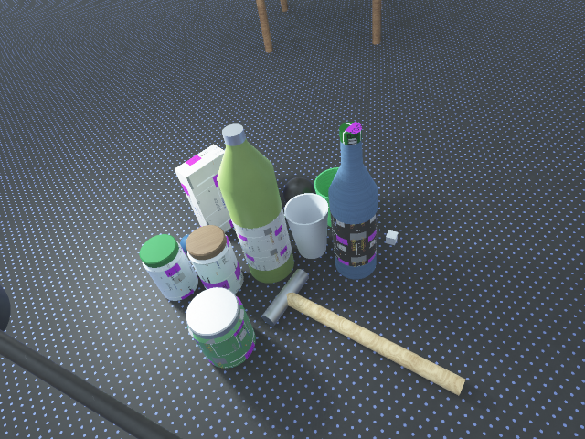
Range to point column 287, row 236?
Approx. 70.0 centimetres
Depth estimate for point column 209, row 259, please.
Approx. 64.9 centimetres
is the bottle @ column 255, row 207 closer than 100 centimetres to the camera
(yes/no)
Yes
Is distance camera to the cup @ column 310, row 232 smaller than 47 centimetres? (yes/no)
No
Estimate the distance from the camera to the jar @ column 169, row 267.
Approx. 67.2 centimetres
Estimate depth: the hammer @ column 357, row 334.
Approx. 62.3 centimetres
What's the camera depth reading for point column 301, row 294?
Approx. 71.5 centimetres
